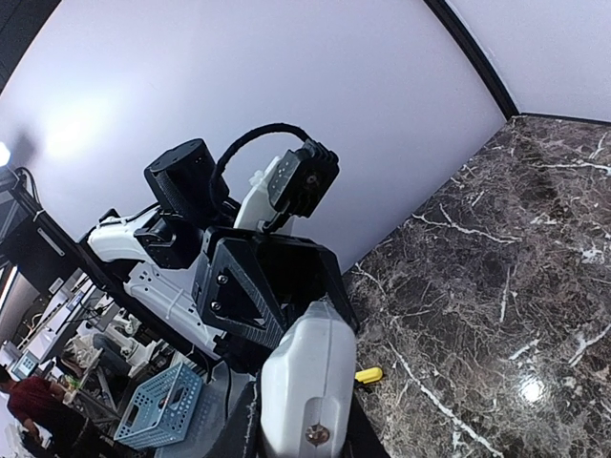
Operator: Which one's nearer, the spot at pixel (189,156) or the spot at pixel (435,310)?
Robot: the spot at pixel (189,156)
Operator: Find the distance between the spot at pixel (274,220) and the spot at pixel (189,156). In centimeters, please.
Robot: approx. 9.4 cm
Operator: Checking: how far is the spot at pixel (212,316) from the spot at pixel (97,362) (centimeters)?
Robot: approx. 358.0 cm
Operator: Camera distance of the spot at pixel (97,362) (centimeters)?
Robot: approx. 283.9 cm
